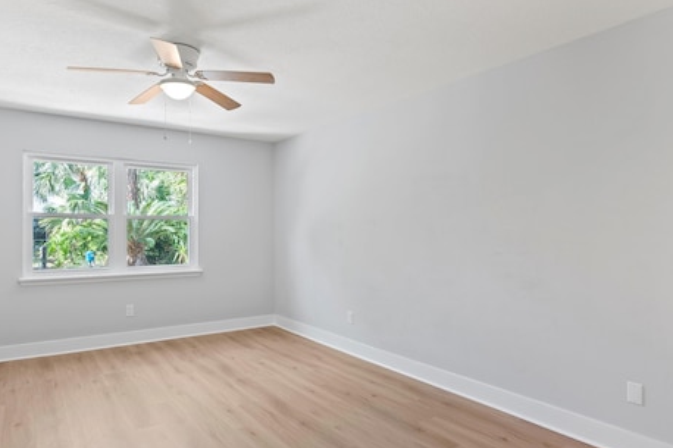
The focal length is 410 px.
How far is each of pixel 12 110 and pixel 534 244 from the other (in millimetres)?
4762

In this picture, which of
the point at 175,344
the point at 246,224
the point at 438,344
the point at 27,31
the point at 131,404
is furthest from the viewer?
the point at 246,224

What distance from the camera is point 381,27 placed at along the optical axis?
2.48 metres

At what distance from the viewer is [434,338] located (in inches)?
140

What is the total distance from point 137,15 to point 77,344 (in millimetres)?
3465

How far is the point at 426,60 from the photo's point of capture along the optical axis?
119 inches

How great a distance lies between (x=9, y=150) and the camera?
373 centimetres

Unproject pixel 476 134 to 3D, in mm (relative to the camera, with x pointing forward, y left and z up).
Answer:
(3304, -1047, 683)

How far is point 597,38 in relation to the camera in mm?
2700

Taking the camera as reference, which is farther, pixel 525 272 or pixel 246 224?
pixel 246 224

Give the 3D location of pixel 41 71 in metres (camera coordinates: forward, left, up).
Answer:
(2.85, 2.20, 1.14)

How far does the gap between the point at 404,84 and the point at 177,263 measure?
131 inches

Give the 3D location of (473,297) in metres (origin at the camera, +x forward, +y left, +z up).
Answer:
(3.29, -1.02, -0.56)

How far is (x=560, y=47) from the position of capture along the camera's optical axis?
2.87 m

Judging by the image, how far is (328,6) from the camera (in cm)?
222

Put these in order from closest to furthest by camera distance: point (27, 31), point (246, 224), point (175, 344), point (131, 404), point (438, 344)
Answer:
point (27, 31), point (131, 404), point (438, 344), point (175, 344), point (246, 224)

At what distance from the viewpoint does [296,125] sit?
15.4 feet

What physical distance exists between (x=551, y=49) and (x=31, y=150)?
4.59 m

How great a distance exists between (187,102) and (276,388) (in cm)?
266

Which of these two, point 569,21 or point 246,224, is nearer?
point 569,21

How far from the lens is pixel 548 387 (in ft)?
9.42

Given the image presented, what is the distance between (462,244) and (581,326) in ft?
3.13

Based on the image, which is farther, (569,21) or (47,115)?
(47,115)
